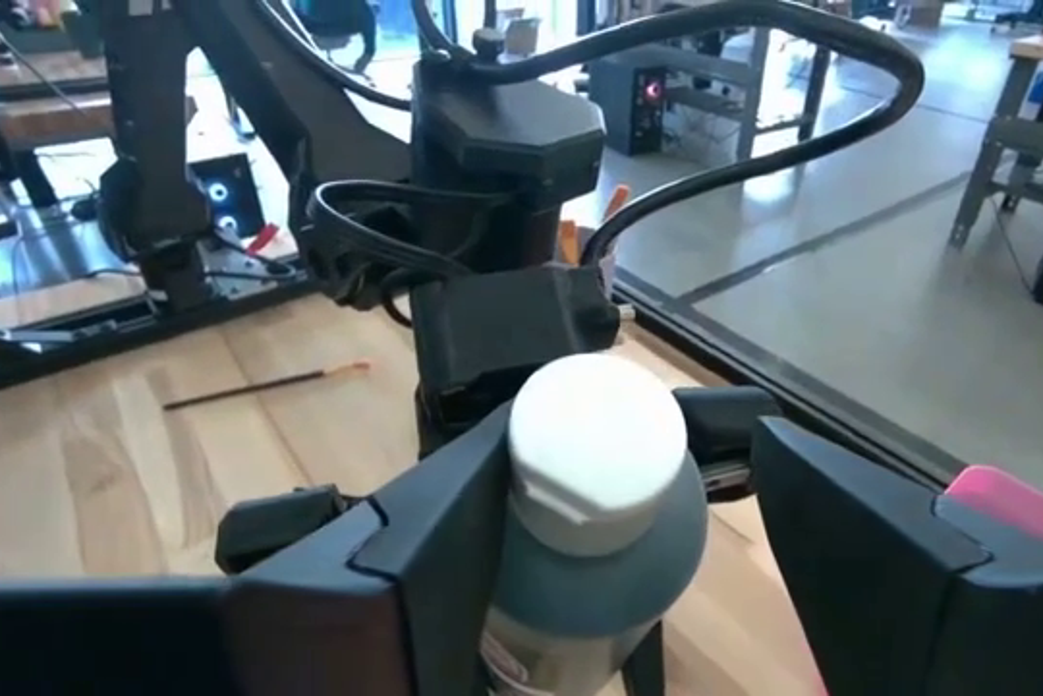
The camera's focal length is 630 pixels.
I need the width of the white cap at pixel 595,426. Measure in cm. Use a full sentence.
To fit around the white cap at pixel 595,426, the fingers should spread 2.5 cm.

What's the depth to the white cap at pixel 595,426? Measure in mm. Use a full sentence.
Seen from the camera, the white cap at pixel 595,426 lies at a depth of 94 mm.

